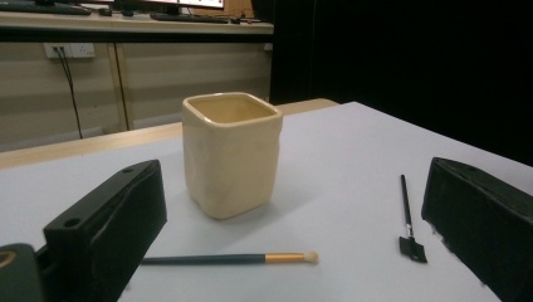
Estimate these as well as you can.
distance from the makeup brush @ (283, 257) to the cream square cup @ (216, 147) in cm?

11.4 centimeters

Quick check: width of the cream square cup in cm?

9.7 centimeters

Give me the longest visible dimension of the cream square cup. Measure in cm.

13.6 centimeters

